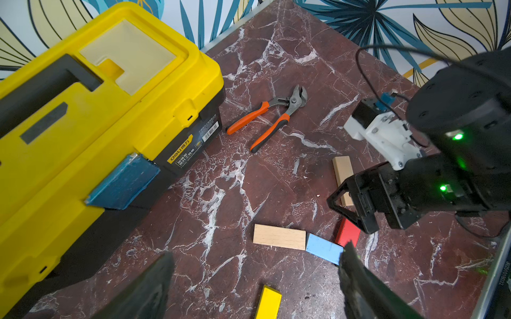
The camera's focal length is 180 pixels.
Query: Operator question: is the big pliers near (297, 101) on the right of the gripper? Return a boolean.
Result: True
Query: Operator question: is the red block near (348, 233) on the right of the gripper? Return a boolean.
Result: True
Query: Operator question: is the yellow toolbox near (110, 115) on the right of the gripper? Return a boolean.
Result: False
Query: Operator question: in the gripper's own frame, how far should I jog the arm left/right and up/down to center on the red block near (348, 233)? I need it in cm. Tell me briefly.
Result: Go 16.4 cm to the right and 16.3 cm down.
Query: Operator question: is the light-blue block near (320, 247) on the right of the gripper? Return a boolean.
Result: True
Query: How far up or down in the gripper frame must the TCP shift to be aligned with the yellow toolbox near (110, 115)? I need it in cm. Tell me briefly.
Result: You'd move 4.2 cm up.
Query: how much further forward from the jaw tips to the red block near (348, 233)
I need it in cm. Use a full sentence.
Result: Along where the gripper points, the separation between its tips and the red block near (348, 233) is 16.2 cm.
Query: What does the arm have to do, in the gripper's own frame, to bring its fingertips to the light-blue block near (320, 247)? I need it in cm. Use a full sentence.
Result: You'd move 11.1 cm to the right, 17.6 cm down and 14.5 cm forward.
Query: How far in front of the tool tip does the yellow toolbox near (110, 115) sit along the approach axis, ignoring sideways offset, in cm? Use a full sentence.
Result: In the pointing direction, the distance still to close between the jaws and the yellow toolbox near (110, 115) is 12.1 cm.
